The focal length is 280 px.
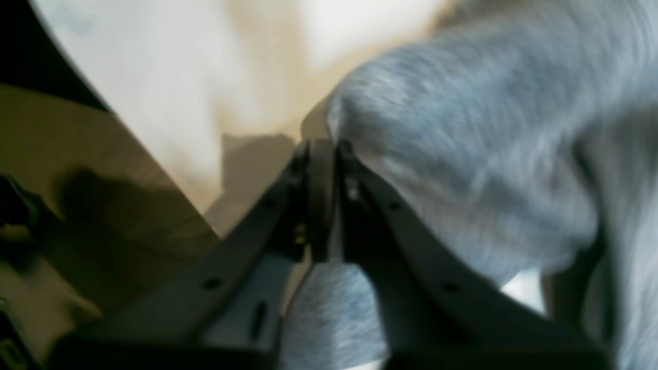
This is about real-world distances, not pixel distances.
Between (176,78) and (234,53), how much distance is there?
0.115 ft

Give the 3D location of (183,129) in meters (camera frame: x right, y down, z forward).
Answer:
(-0.080, -0.031, 0.154)

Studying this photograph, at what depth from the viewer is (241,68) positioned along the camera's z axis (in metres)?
0.146

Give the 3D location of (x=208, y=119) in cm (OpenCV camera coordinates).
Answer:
(-6.6, -3.6, 15.2)

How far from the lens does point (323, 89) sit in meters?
0.143

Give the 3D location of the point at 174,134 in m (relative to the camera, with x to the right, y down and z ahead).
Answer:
(-0.086, -0.028, 0.155)

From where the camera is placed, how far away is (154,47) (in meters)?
0.150

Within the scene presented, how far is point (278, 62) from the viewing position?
0.469ft

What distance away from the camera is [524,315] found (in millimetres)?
48

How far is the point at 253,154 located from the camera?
152 millimetres

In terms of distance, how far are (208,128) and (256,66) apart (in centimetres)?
4.2

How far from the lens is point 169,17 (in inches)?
5.78

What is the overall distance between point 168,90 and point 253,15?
61mm

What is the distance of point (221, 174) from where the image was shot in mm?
155

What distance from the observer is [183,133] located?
0.155 m

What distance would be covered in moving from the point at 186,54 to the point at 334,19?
0.263ft

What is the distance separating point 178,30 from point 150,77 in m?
0.030

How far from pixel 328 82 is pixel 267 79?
3.2 centimetres
